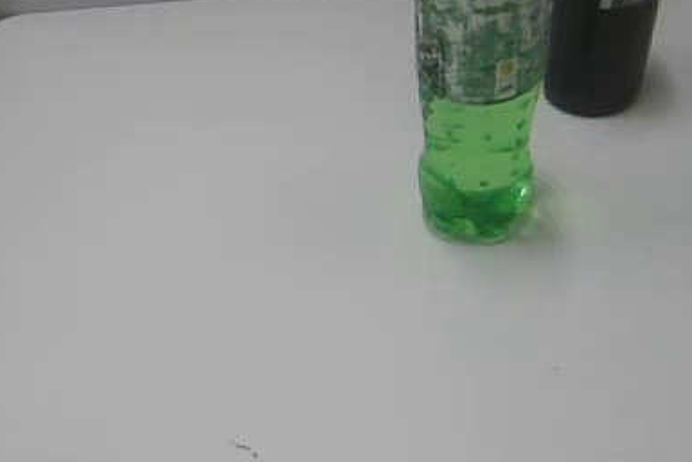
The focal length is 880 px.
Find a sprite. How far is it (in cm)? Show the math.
Position in the image: (486, 72)
Edges: (417, 72), (543, 72)
Apparent size = 543 − 417 = 126 px
Actual size ≈ 5.6 cm
Depth = focal length × actual size ÷ apparent size = 880 × 5.6 ÷ 126 = 39.1 cm
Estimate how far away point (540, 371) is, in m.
0.42
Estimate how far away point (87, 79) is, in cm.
60.9
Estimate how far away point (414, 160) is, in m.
0.53
